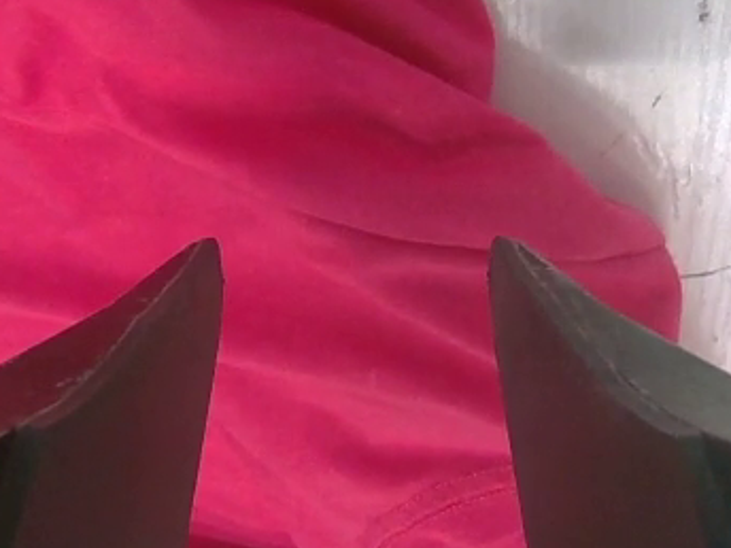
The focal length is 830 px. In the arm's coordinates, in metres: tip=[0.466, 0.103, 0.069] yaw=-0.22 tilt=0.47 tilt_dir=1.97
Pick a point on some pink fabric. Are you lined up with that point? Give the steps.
Pink fabric: at (115, 3)
Where the gripper would land: (389, 190)
Gap right in the image ~ -0.065 m
Gap up in the image ~ 0.031 m
Image right, in the arm's axes = (cos(yaw), sin(yaw)) = (cos(-0.22), sin(-0.22)) = (0.976, -0.218)
Image up, in the arm's axes = (-sin(yaw), cos(yaw)) = (0.218, 0.976)
Move = gap right * image right + gap up * image up = -0.065 * (0.976, -0.218) + 0.031 * (0.218, 0.976) = (-0.057, 0.044) m
New position = tip + move = (0.466, 0.103) + (-0.057, 0.044) = (0.409, 0.147) m
Length of the move = sqrt((-0.057)**2 + 0.044**2) = 0.072 m
Lined up (within 0.02 m)? 0.072 >= 0.02, so no
